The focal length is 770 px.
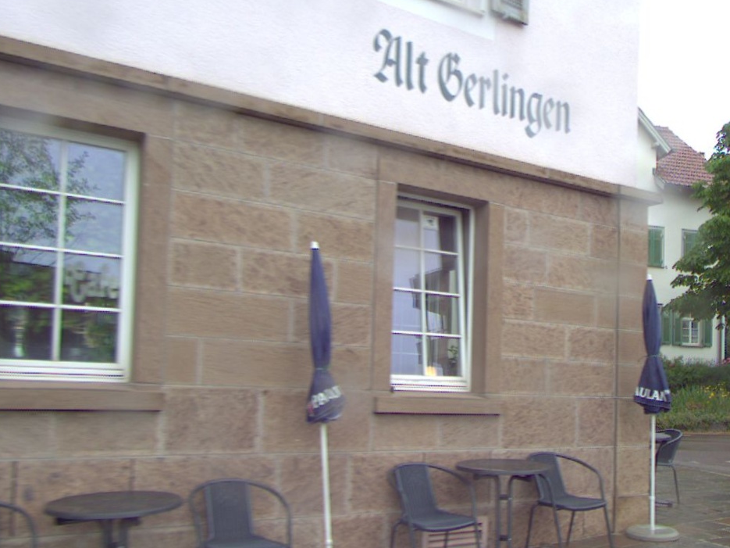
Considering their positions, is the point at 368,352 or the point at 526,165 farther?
the point at 526,165

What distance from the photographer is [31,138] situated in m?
4.80

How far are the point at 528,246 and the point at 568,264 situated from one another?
482mm

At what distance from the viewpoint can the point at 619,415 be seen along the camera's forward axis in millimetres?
6440

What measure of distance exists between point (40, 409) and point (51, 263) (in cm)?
88

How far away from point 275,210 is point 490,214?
1.79 meters

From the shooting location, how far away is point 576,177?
251 inches

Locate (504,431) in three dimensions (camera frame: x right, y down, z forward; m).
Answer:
(1.10, 1.19, 5.88)

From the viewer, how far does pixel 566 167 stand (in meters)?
6.42

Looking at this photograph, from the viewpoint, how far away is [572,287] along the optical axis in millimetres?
6397

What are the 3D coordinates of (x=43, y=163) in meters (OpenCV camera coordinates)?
(-1.91, -0.62, 4.88)

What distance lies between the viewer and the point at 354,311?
212 inches

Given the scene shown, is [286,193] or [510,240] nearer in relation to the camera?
[286,193]

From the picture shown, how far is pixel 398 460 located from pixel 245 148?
227 centimetres

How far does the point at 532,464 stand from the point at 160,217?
3.33m

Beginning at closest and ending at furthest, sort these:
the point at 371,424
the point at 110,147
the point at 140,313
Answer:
the point at 140,313, the point at 110,147, the point at 371,424

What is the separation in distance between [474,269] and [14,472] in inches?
135

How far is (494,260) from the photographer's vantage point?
6.02 metres

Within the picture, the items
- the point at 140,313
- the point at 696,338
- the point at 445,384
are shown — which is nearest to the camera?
the point at 140,313

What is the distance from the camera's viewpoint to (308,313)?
492cm

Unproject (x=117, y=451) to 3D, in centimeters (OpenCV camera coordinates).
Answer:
(-142, 99, 452)

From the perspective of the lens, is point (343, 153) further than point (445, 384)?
No

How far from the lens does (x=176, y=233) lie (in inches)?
191
